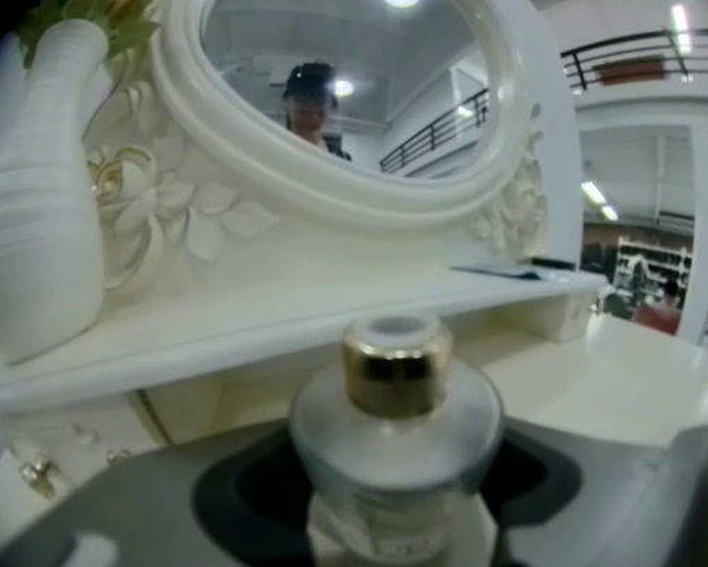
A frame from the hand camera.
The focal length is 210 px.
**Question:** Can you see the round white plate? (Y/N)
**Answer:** N

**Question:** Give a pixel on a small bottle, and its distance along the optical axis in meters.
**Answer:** column 393, row 422, 0.07 m

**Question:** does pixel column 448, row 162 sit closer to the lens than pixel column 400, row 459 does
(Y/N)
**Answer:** N

